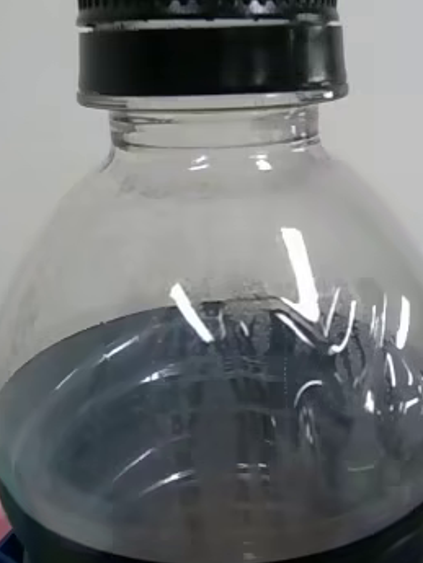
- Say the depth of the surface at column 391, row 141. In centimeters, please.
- 40.8 cm
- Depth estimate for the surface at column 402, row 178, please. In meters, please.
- 0.424 m
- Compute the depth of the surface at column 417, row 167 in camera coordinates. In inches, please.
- 16.8 in
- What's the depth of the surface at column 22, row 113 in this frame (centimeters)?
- 30.9 cm
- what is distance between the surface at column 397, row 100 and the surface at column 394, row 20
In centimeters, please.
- 4.8 cm
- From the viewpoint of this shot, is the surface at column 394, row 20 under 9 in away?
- no
